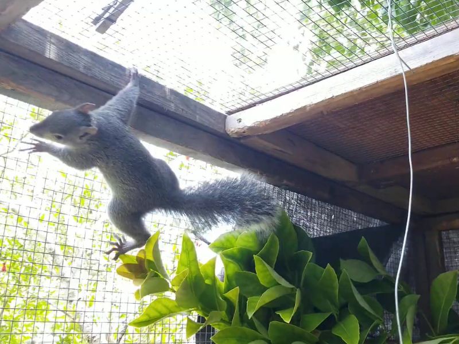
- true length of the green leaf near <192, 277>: 4.2 inches.
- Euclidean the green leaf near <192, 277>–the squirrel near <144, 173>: 6.6 inches.
